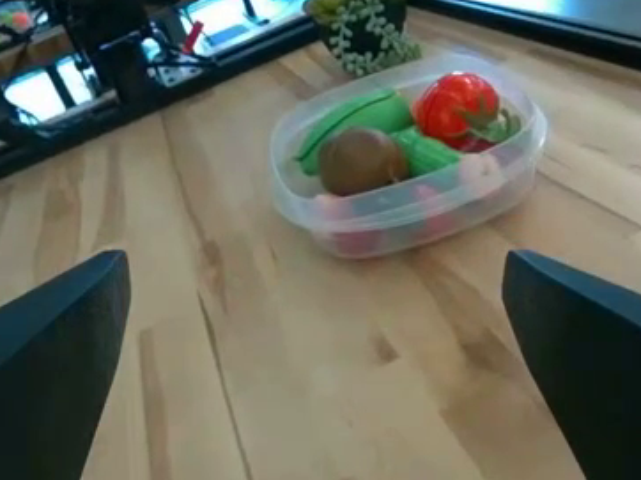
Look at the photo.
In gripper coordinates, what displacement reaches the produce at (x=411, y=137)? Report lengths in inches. Move 3.0 inches right, 2.0 inches down and 10.6 inches forward.
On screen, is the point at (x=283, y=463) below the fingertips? Yes.
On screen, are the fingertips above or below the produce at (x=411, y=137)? The fingertips appear below the produce at (x=411, y=137) in the shot.
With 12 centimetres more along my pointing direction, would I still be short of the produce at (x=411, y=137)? Yes
